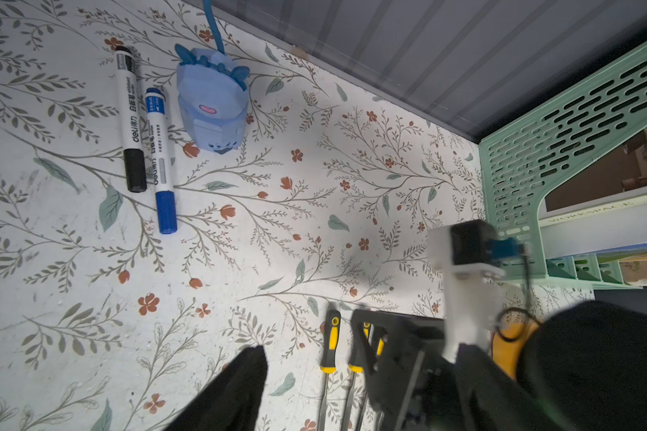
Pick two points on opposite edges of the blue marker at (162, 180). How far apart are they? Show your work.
Real span ≈ 14.0 cm
Opposite edges: (153, 88), (168, 233)
Span in pixels = √((168 - 153)² + (233 - 88)²) = 146 px
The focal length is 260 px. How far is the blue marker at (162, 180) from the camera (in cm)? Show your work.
Distance = focal length × real span / span in pixels = 260 × 14.0 / 146 = 24.9 cm
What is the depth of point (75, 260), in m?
0.22
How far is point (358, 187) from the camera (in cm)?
36.5
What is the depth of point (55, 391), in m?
0.20
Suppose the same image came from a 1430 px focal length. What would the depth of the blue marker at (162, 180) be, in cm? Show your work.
Distance = focal length × real span / span in pixels = 1430 × 14.0 / 146 = 137.1 cm
